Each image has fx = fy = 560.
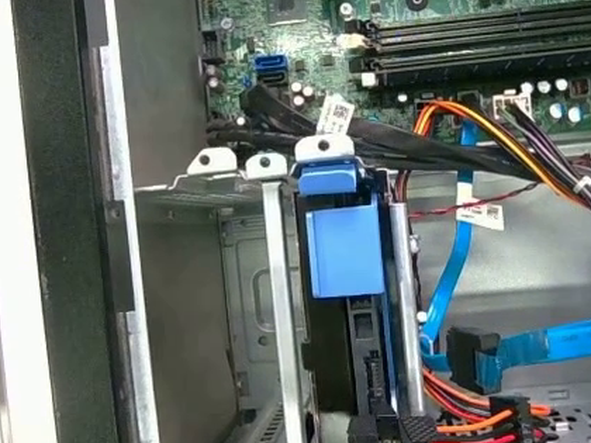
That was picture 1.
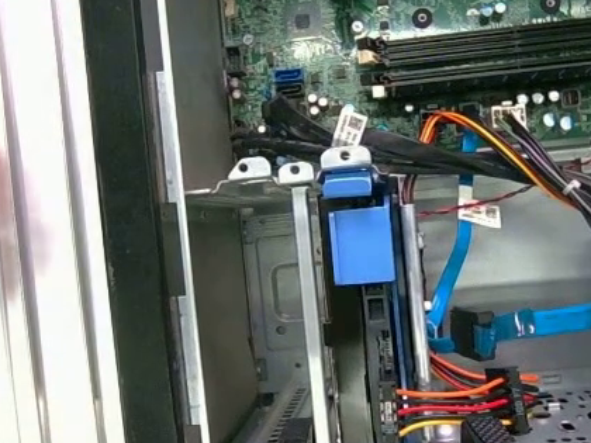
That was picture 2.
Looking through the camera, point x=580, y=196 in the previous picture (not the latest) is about 0.232 m away.
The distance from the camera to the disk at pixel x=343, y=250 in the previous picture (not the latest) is 0.165 m.
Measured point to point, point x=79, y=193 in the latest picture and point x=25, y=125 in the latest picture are 0.059 m apart.
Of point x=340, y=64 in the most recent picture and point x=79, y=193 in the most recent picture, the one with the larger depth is point x=79, y=193 in the most recent picture.
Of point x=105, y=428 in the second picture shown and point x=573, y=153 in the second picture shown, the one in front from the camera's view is point x=573, y=153 in the second picture shown.
